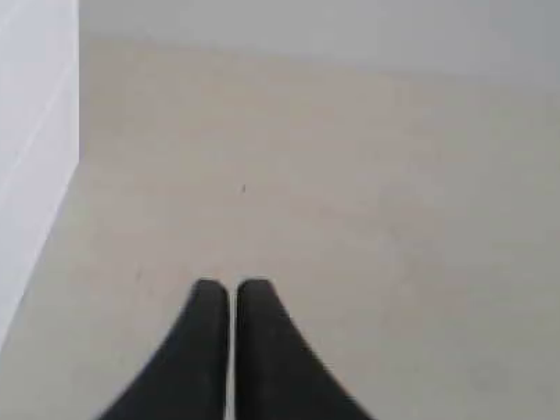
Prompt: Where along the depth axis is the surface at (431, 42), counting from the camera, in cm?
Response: about 53.3 cm

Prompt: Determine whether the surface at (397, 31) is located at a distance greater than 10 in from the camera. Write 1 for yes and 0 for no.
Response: 1

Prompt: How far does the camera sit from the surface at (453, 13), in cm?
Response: about 51.8 cm

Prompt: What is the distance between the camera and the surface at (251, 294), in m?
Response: about 0.113 m

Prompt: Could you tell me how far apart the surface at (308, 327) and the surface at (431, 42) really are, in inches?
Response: about 12.1 in

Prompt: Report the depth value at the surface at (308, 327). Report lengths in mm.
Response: about 310 mm

